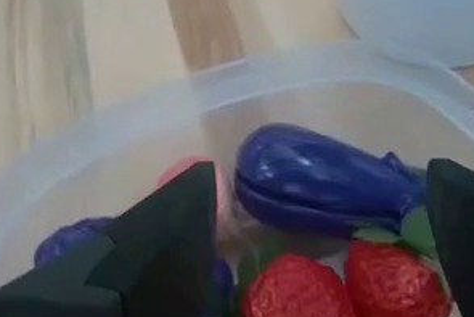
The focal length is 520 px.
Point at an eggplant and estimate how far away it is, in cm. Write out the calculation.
Pixel: (323, 181)
Edge pixels: (236, 162), (409, 212)
Span in the image = sqrt((409 - 236)^2 + (212 - 162)^2) = 180 px
Real span ≈ 5.6 cm
Distance = focal length * real span / span in the image = 520 * 5.6 / 180 = 16.2 cm
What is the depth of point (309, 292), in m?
0.138
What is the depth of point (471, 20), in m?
0.215
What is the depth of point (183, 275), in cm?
8.0
